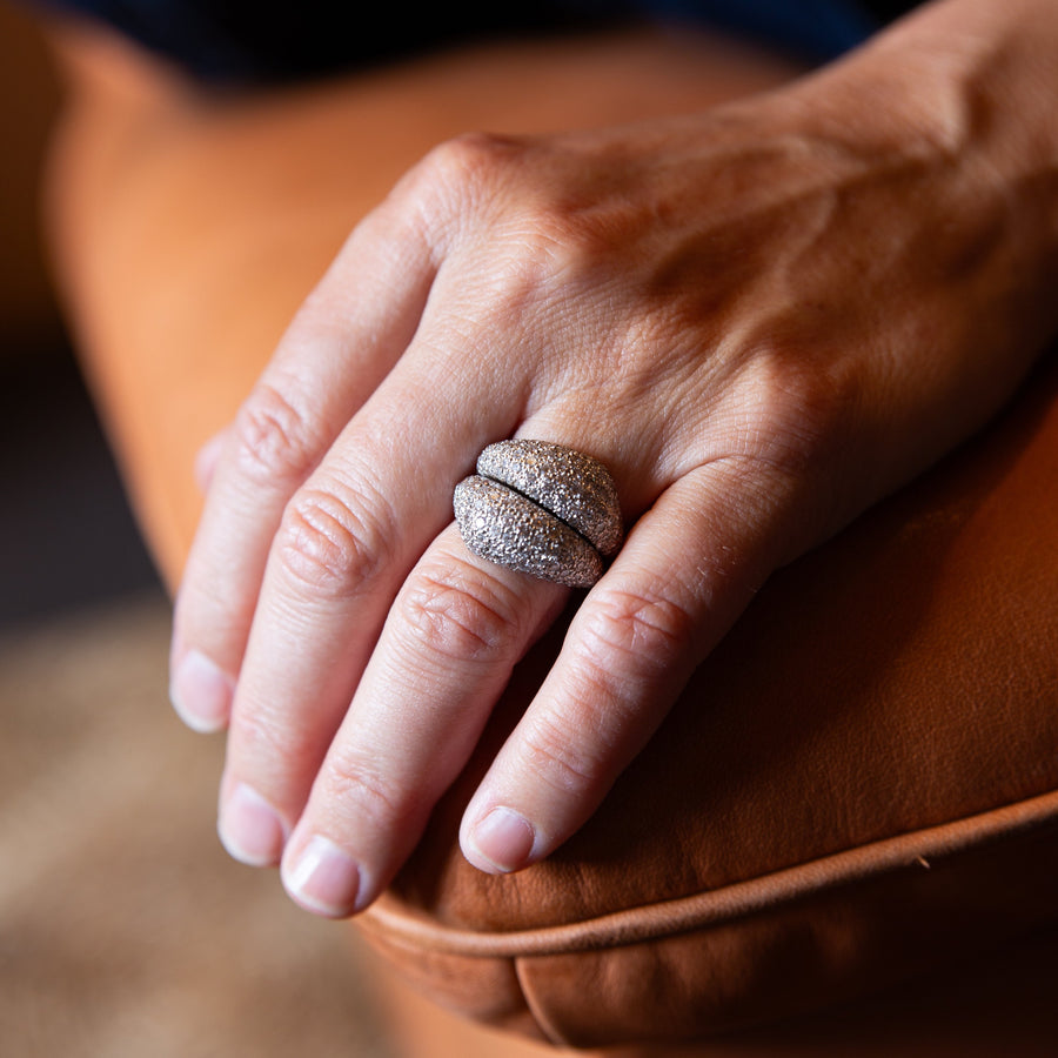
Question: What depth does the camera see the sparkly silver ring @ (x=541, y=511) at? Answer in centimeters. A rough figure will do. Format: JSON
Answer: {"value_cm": 22}

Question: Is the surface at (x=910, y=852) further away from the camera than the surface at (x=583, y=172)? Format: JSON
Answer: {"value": false}

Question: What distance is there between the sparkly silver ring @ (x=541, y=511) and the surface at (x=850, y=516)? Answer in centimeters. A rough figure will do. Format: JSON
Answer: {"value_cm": 5}

